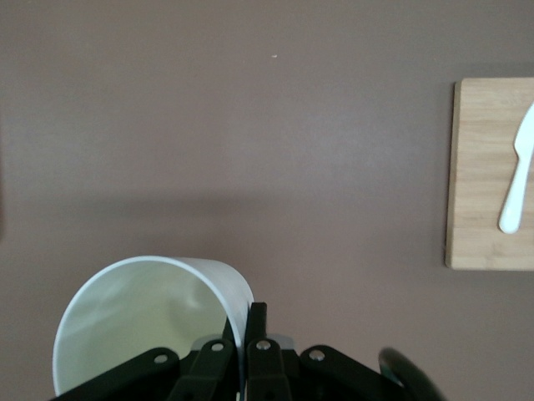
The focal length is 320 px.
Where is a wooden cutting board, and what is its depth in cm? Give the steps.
Pixel: (492, 106)
Edges: (489, 78), (489, 269)
Size in the image = 269 - 78 = 191 px
Real size ≈ 23.6 cm
Depth = focal length · real size / size in the image = 320 · 23.6 / 191 = 39.5 cm
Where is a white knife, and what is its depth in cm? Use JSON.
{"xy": [511, 209], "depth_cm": 39.8}
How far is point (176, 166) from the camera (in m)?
0.420
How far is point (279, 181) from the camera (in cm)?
41.8
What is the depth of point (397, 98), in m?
0.403
